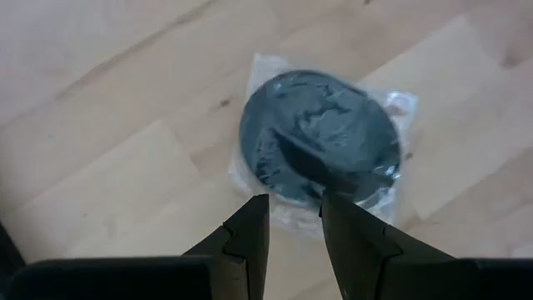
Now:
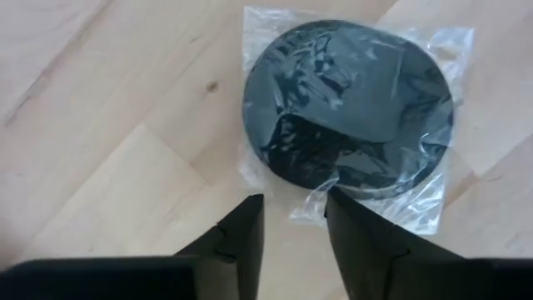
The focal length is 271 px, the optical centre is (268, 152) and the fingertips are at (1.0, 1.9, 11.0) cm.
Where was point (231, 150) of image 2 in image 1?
[226, 154]
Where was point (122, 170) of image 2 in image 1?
[135, 153]
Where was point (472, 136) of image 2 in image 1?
[418, 184]
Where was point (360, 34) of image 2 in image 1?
[334, 84]
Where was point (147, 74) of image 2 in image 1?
[177, 85]
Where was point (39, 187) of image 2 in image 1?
[62, 151]
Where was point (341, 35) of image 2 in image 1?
[321, 83]
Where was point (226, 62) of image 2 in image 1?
[238, 87]
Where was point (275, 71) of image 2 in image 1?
[270, 100]
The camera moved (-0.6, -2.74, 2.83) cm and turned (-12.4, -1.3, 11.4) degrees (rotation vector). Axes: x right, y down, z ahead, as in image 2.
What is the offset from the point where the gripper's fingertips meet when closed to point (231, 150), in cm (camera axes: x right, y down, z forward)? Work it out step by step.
Match in image 1: (226, 154)
Lens distortion: small
Without the rotation = (226, 154) rotated by (12.4, 1.3, -11.4) degrees = (227, 103)
Shift in y = 103 - 150 = -47 px
Pixels from centre = 103 - 152 = -49 px
Depth = (focal length × move down - pixels from centre × move ahead) / shift = (271 × (-2.74) - (-49) × 2.83) / (-47) = (-742.54 - (-138.67)) / (-47) = -603.87 / (-47) = 12.8 cm
Right of the camera = (x - centre x) × depth / focal length = (231 - 268) × 12.8 / 271 = -1.7 cm
Down from the camera = (y - centre y) × depth / focal length = (150 - 152) × 12.8 / 271 = -0.1 cm
From the fingertips = (right, down, depth) - fingertips = (-1.7, -0.1, 12.8) - (1.0, 1.9, 11.0) = (-2.7, -2.0, 1.8) cm
Between the fingers? no
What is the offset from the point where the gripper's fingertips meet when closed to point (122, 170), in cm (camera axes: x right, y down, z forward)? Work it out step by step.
Match in image 1: (135, 153)
Lens distortion: small
Without the rotation = (135, 153) rotated by (12.4, 1.3, -11.4) degrees = (138, 120)
Shift in y = 120 - 170 = -50 px
Pixels from centre = 120 - 152 = -32 px
Depth = (focal length × move down - pixels from centre × move ahead) / shift = (271 × (-2.74) - (-32) × 2.83) / (-50) = (-742.54 - (-90.56)) / (-50) = -651.98 / (-50) = 13.0 cm
Right of the camera = (x - centre x) × depth / focal length = (122 - 268) × 13.0 / 271 = -7.0 cm
Down from the camera = (y - centre y) × depth / focal length = (170 - 152) × 13.0 / 271 = 0.9 cm
From the fingertips = (right, down, depth) - fingertips = (-7.0, 0.9, 13.0) - (1.0, 1.9, 11.0) = (-8.0, -1.0, 2.0) cm
Between the fingers? no
